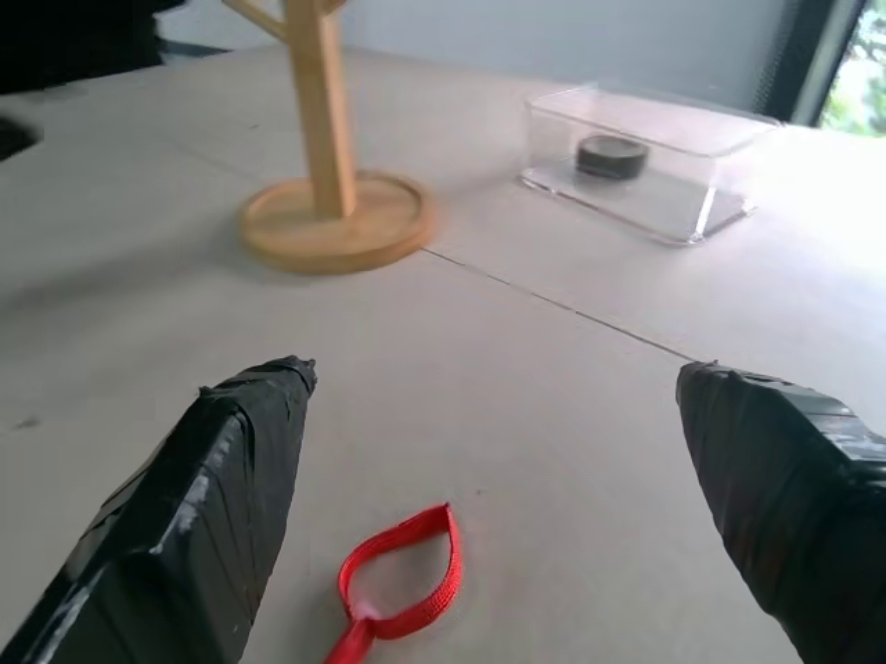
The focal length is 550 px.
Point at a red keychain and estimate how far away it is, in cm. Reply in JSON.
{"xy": [435, 522], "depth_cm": 17.9}
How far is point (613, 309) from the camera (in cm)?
27.7
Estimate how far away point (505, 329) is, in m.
0.268
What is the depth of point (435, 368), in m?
0.246
